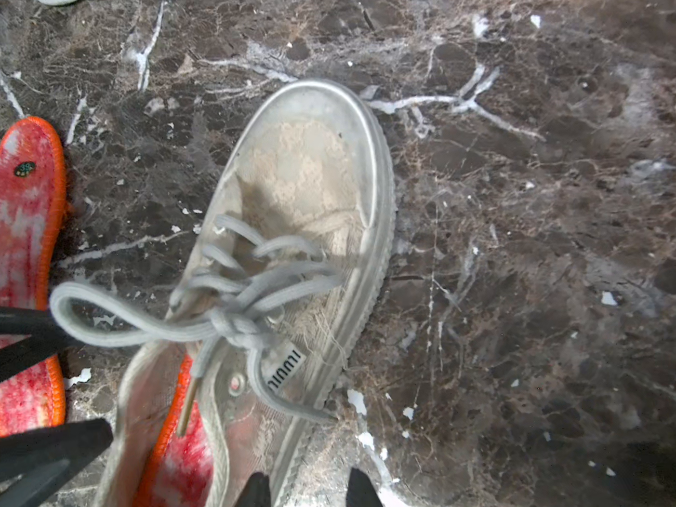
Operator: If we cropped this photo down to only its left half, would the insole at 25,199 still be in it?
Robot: yes
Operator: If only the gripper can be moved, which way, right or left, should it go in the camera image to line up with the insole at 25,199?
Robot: left
